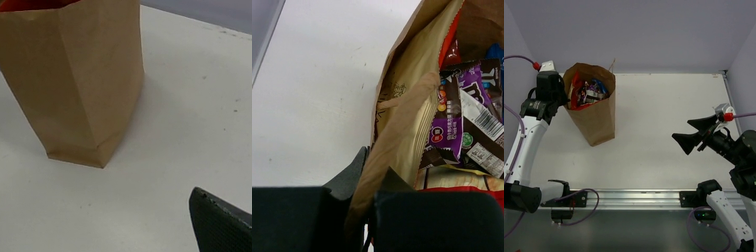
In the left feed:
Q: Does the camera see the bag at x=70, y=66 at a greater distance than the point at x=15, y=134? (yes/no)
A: no
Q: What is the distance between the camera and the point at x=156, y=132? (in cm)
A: ~62.2 cm
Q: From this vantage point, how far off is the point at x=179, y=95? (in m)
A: ~0.672 m
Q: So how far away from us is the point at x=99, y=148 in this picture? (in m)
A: ~0.552 m
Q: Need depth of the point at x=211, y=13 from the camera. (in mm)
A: ~841 mm
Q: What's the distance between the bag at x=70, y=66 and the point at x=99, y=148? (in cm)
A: ~17.0 cm
